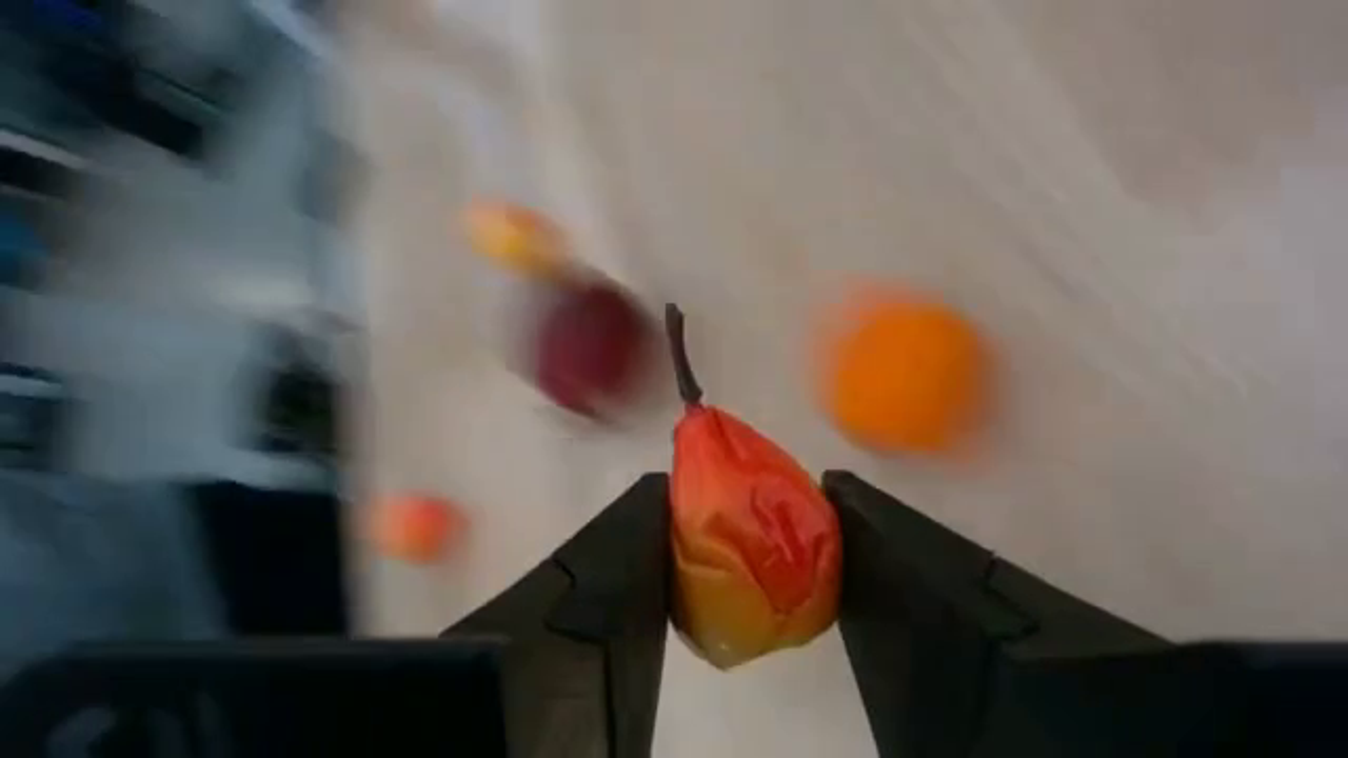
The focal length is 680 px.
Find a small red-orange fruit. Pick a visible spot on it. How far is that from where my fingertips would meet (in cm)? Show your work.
Where the fingertips would meet: pixel (742, 497), depth ≈ 10.9 cm
Small red-orange fruit: pixel (750, 533), depth ≈ 8.8 cm
Ahead = object depth − fingertip depth = 8.8 − 10.9 = -2.1 cm
Right of the fingertips ≈ -0.1 cm
Down from the fingertips ≈ 0.1 cm
Straight-line distance = √(ahead² + right² + down²) = √((-2.1)² + (-0.1)² + 0.1²) = 2.1 cm
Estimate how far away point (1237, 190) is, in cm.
14.4
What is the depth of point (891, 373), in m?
0.16
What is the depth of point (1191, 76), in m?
0.15
